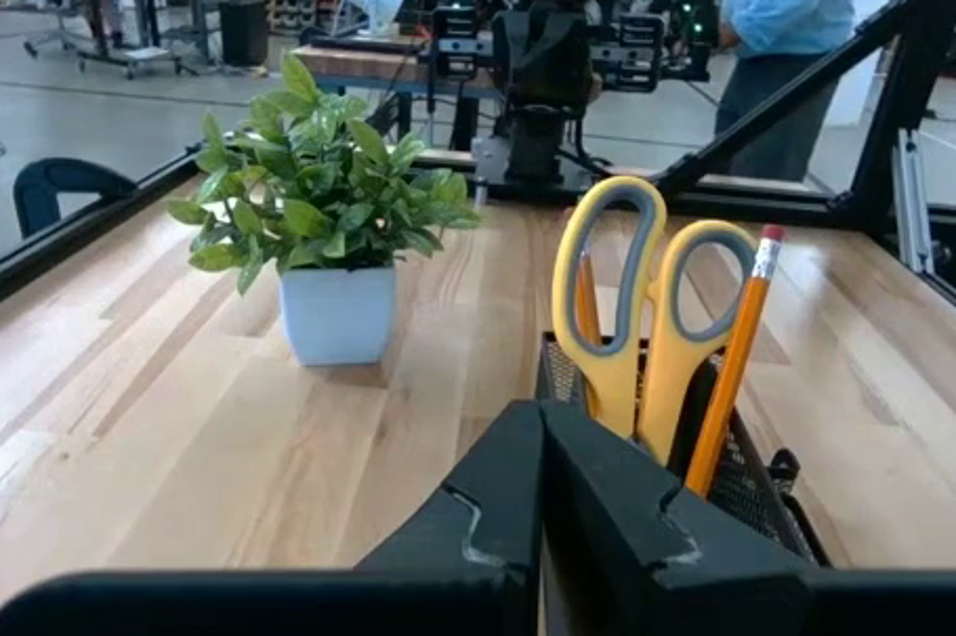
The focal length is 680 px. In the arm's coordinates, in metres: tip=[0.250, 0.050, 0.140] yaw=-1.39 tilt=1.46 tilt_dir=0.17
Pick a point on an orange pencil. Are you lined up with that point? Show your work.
Orange pencil: at (736, 353)
Going straight down, the gripper lands: below the image
Gap right in the image: about 0.078 m
Gap up in the image: about 0.114 m
Image right, in the arm's axes = (cos(yaw), sin(yaw)) = (cos(-1.39), sin(-1.39)) = (0.180, -0.984)
Image up, in the arm's axes = (-sin(yaw), cos(yaw)) = (0.984, 0.180)
Move = gap right * image right + gap up * image up = 0.078 * (0.180, -0.984) + 0.114 * (0.984, 0.180) = (0.126, -0.056) m
Target = tip + move = (0.250, 0.050) + (0.126, -0.056) = (0.376, -0.006) m
Distance to move = sqrt(0.126^2 + (-0.056)^2) = 0.138 m
Lined up (within 0.02 m)? 0.138 >= 0.02, so no
